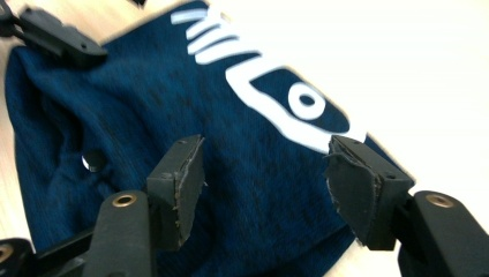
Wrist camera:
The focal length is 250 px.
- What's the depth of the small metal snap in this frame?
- Looks like 137mm.
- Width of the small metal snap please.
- I'd estimate 11mm.
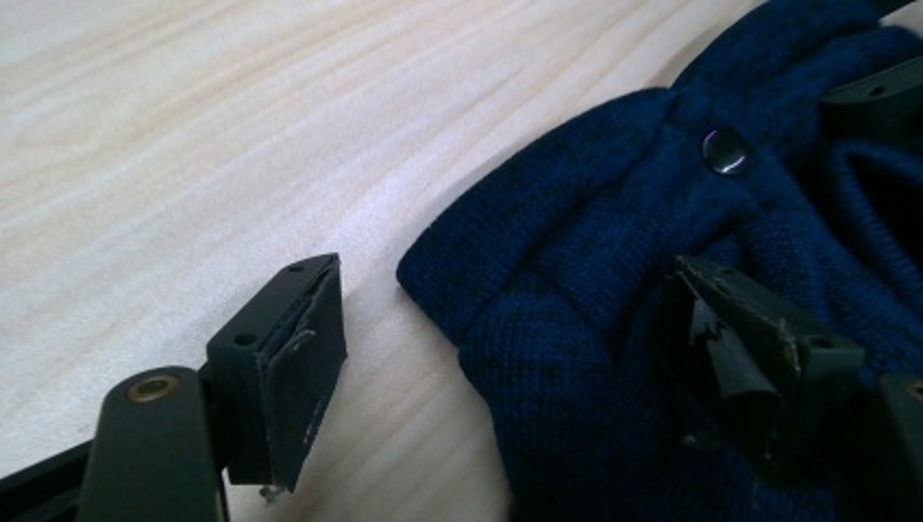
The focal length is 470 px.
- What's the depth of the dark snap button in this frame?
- Looks like 104mm.
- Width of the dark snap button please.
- I'd estimate 10mm.
